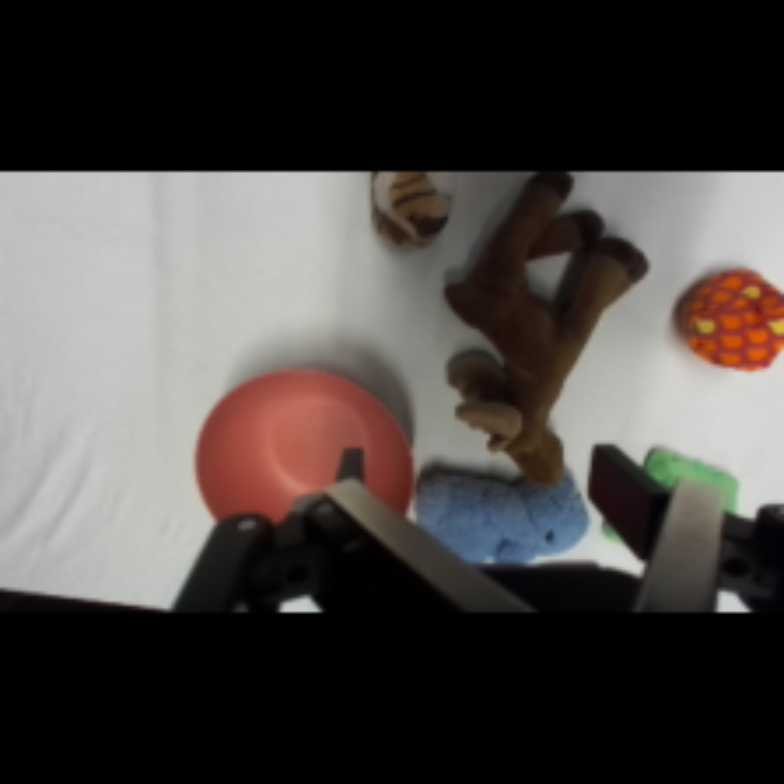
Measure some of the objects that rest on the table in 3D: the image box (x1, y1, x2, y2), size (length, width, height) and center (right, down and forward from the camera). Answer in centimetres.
brown moose plush toy: [444, 172, 648, 486]; [21.1, 12.7, 6.9]; [10.3, -4.3, 31.3] cm

